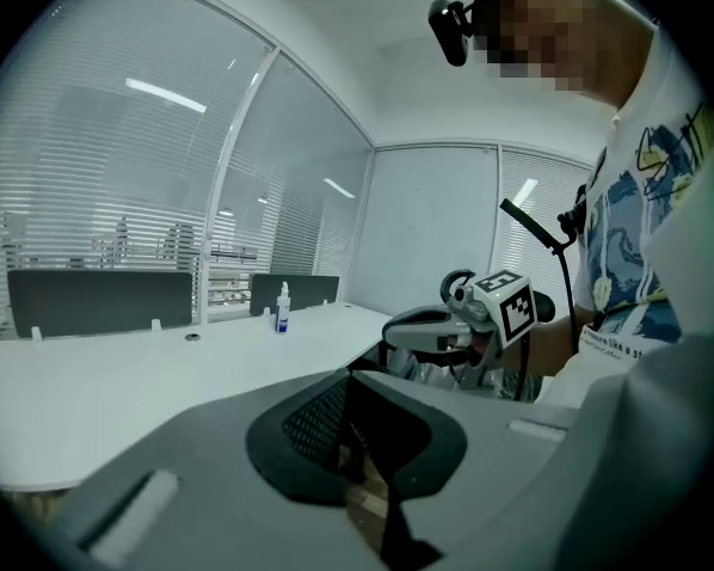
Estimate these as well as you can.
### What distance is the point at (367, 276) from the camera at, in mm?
1680

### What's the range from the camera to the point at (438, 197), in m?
1.361

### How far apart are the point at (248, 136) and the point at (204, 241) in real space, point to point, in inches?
22.5

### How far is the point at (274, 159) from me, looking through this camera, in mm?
810

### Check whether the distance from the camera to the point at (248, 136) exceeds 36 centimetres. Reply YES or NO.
YES

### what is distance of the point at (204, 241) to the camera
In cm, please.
62.7

